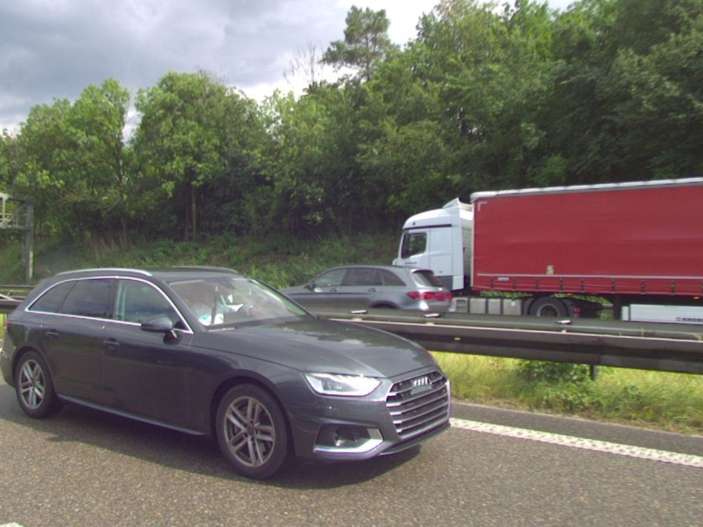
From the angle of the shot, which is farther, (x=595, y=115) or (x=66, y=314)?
(x=595, y=115)

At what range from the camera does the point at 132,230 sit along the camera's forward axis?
5725 centimetres

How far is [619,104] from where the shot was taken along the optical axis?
1312 inches

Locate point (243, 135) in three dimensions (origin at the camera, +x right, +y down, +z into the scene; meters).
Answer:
(-8.55, -9.80, 50.86)

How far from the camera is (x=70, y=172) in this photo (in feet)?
185

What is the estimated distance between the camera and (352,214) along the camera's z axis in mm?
45311

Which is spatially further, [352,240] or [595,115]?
[352,240]

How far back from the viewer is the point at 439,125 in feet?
121

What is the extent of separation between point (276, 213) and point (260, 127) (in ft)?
20.8

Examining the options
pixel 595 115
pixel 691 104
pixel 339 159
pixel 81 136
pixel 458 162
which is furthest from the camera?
pixel 81 136

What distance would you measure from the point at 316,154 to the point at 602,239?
2919 centimetres

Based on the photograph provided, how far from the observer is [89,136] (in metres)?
52.9

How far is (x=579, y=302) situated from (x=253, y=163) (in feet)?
117

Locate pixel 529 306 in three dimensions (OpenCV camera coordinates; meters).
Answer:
(3.13, 0.76, 12.55)

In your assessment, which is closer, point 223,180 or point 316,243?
point 316,243

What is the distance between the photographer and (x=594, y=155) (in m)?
34.4

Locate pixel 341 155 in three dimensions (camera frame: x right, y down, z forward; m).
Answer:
(-0.81, -7.35, 46.24)

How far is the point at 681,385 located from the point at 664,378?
98cm

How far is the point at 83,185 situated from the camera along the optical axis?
190 feet

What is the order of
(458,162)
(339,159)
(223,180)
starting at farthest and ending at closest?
(223,180) > (339,159) > (458,162)

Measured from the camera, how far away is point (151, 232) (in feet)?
183

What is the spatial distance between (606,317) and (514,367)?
6.30 feet

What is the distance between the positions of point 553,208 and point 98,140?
4442 cm
